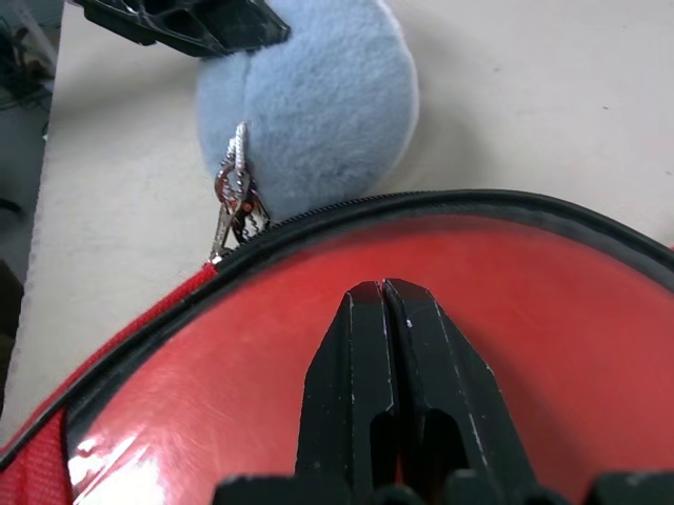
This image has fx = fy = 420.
- how far away is the spot at (482,82) from the camera in this shot
Use cm. Return JSON.
- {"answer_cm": 19.0}
- Quick check: how far is the spot at (588,169) from the small metal clip at (234,194), in cm? Return JSON.
- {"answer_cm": 12.9}
- Is the small metal clip at (234,194) out past 20 centimeters from the camera? Return JSON.
- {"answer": false}
